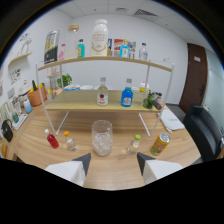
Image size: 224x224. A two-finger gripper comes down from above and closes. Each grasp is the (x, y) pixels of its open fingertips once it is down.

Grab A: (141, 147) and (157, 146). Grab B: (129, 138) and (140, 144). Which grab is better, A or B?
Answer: B

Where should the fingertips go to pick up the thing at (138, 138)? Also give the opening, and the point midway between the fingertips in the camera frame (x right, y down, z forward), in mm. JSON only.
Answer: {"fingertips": [[128, 139], [141, 144]], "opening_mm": 52, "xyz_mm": [78, 102, 282]}

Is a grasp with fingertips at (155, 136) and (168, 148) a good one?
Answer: No

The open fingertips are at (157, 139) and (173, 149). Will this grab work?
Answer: No

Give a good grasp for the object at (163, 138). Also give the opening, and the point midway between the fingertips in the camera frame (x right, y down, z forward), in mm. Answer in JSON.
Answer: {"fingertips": [[158, 134], [164, 151]], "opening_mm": 89, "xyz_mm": [194, 116, 291]}

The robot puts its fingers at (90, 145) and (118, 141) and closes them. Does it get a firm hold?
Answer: No

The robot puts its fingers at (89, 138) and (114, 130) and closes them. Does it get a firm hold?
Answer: Yes

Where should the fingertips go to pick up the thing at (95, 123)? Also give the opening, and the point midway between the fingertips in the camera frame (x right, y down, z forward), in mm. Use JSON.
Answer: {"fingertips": [[89, 133], [115, 132]], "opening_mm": 83, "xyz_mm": [-31, 65, 271]}

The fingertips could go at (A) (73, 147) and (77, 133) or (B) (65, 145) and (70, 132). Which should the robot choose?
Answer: B

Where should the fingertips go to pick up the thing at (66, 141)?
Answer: [[62, 139], [75, 139]]

